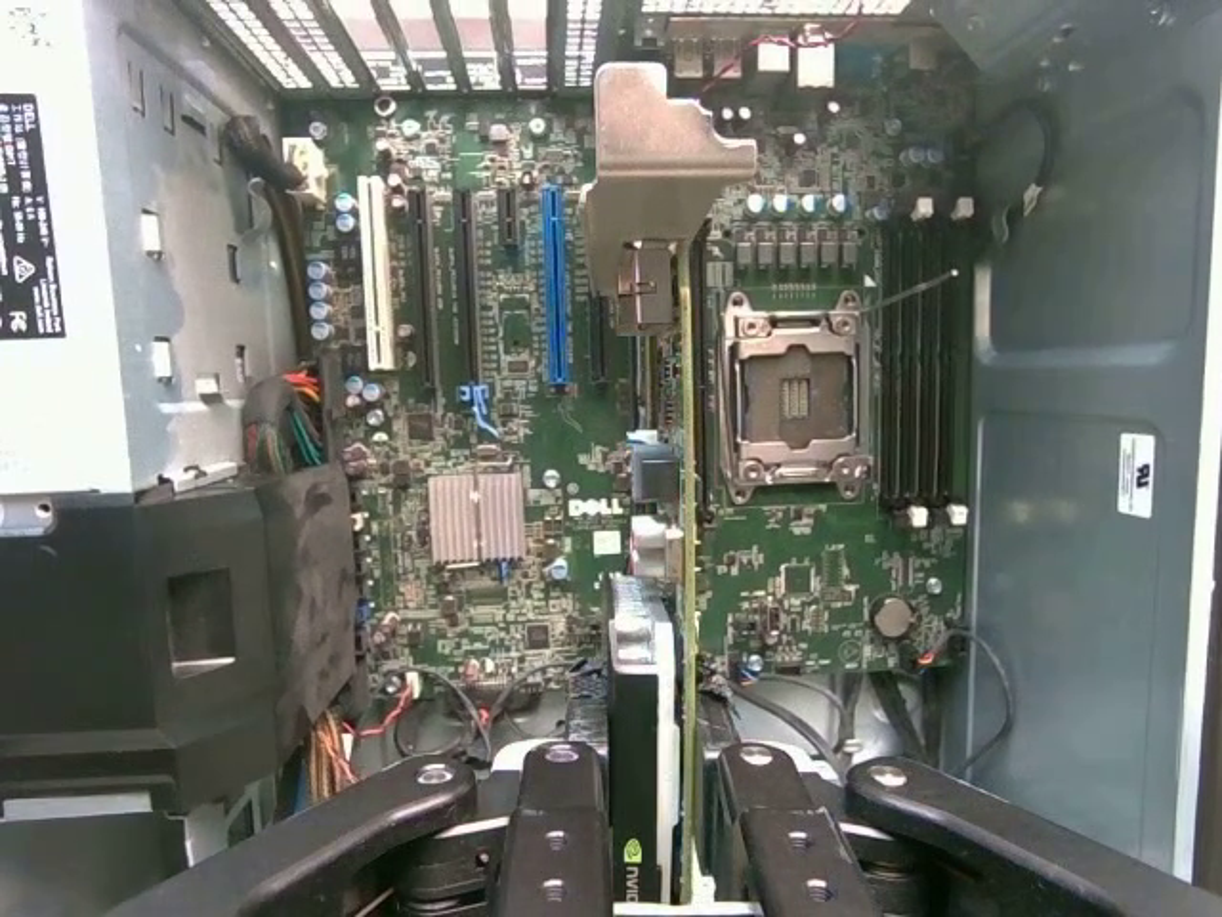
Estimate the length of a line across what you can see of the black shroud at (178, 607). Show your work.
Real span ~ 9.9 cm
Endpoints: (178, 495), (178, 810)
Span in the image = 810 - 495 = 315 px
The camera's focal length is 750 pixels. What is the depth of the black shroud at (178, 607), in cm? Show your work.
Distance = focal length * real span / span in the image = 750 * 9.9 / 315 = 23.6 cm
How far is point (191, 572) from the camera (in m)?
0.23
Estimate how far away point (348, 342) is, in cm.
35.1
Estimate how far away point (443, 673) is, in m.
0.37
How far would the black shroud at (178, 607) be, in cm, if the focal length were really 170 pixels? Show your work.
Distance = focal length * real span / span in the image = 170 * 9.9 / 315 = 5.3 cm
